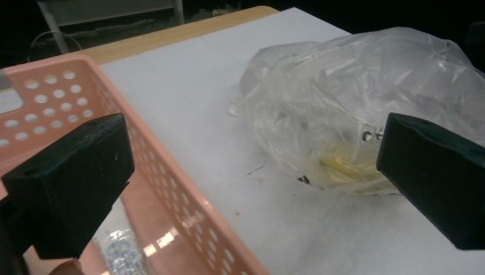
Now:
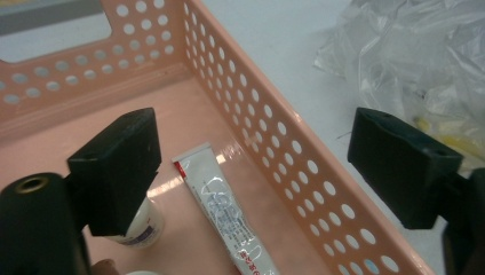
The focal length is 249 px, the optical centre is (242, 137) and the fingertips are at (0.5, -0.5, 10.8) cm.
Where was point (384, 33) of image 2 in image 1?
[266, 80]
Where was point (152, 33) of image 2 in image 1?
[67, 101]
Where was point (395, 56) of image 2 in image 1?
[277, 98]
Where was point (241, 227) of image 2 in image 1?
[138, 270]
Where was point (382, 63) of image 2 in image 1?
[270, 104]
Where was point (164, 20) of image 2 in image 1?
[77, 88]
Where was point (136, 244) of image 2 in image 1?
out of view
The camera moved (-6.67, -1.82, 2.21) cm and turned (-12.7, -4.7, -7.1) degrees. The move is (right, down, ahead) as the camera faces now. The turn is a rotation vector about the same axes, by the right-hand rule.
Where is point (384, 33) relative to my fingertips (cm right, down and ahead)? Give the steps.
In image 1: (266, 80)
Lens distortion: small
Corrected for the turn = (266, 80) rotated by (12.7, 4.7, 7.1) degrees = (301, 22)
Shift in x = 301 - 384 = -83 px
Pixels from centre = 301 - 242 = 59 px
Depth = (focal length * move right - pixels from centre * move ahead) / shift = (249 * (-6.67) - 59 * 2.21) / (-83) = (-1660.83 - 130.39) / (-83) = -1791.22 / (-83) = 21.6 cm
Right of the camera ≈ 12.5 cm
Down from the camera ≈ -9.1 cm
Offset = (right, down, depth) - fingertips = (12.5, -9.1, 21.6) - (0.5, -0.5, 10.8) = (12.0, -8.6, 10.8) cm
If I closed now, would that point be between the fingertips? no
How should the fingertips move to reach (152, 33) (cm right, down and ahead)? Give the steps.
In image 1: (67, 101)
Lens distortion: small
Corrected for the turn = (67, 101) rotated by (12.7, 4.7, 7.1) degrees = (95, 24)
Shift in x = 95 - 152 = -57 px
Pixels from centre = 95 - 242 = -147 px
Depth = (focal length * move right - pixels from centre * move ahead) / shift = (249 * (-6.67) - (-147) * 2.21) / (-57) = (-1660.83 - (-324.87)) / (-57) = -1335.96 / (-57) = 23.4 cm
Right of the camera = (x - centre x) * depth / focal length = (152 - 242) * 23.4 / 249 = -8.5 cm
Down from the camera = (y - centre y) * depth / focal length = (33 - 137) * 23.4 / 249 = -9.8 cm
Offset = (right, down, depth) - fingertips = (-8.5, -9.8, 23.4) - (0.5, -0.5, 10.8) = (-9.0, -9.3, 12.6) cm
If I closed now, would that point be between the fingertips? no
